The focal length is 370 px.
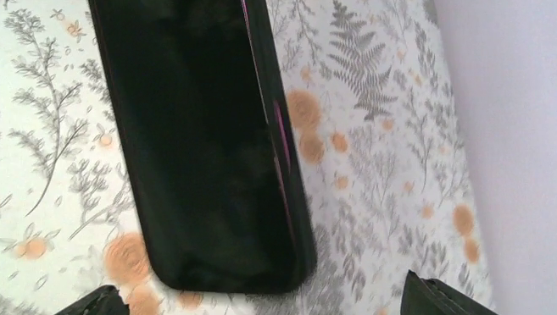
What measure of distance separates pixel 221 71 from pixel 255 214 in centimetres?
4.7

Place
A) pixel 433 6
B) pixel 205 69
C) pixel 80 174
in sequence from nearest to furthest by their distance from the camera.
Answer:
pixel 205 69, pixel 80 174, pixel 433 6

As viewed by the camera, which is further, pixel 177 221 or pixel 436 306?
pixel 177 221

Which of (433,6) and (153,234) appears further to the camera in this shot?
(433,6)

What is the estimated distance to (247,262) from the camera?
0.402 feet

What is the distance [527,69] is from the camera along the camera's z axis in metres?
0.454

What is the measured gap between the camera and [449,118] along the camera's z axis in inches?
20.05

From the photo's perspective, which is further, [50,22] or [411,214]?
[411,214]

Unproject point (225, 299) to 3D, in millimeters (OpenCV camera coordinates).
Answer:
(-45, 121, 302)

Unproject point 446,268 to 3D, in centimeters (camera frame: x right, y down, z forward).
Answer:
(20.2, 13.5, 43.9)

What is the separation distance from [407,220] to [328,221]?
11.3 cm

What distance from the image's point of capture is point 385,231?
0.406m

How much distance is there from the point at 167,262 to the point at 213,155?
0.050 m

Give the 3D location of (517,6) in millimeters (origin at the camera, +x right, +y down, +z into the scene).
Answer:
(296, -187, 467)

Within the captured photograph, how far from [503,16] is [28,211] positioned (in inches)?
22.25

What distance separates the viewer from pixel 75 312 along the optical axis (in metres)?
0.075

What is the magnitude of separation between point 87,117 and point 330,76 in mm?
257

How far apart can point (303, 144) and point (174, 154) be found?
258mm

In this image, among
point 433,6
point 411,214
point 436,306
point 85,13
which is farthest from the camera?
point 433,6

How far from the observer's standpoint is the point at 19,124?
0.260 meters

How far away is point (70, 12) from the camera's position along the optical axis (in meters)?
0.297

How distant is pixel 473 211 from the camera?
0.489 metres

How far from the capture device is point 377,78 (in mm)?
458
